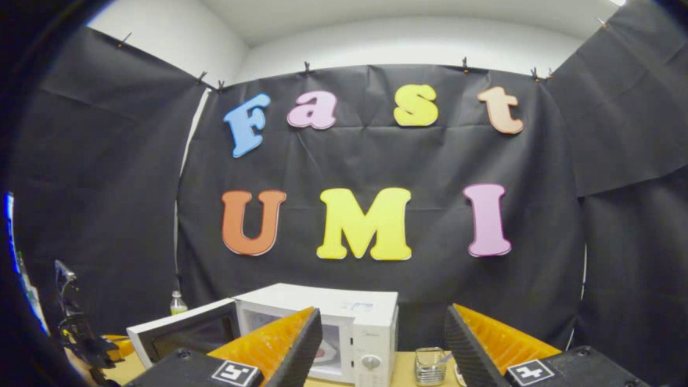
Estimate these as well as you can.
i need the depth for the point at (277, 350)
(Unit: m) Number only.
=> 0.093
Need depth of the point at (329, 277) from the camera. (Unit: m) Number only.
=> 0.875
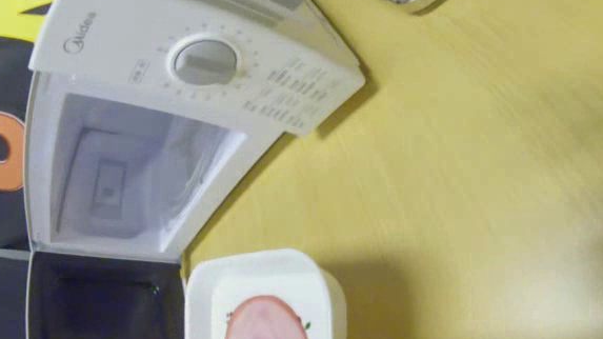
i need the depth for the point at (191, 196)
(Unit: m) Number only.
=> 0.391
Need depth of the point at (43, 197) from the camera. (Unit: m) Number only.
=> 0.292
